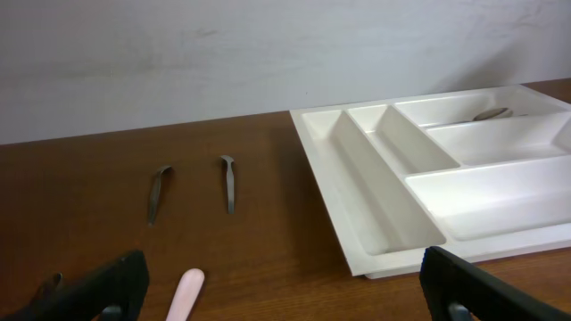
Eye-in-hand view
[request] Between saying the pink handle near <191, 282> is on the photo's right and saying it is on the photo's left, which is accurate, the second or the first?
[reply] The second.
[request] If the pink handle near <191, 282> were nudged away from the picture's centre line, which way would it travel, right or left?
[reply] Left.
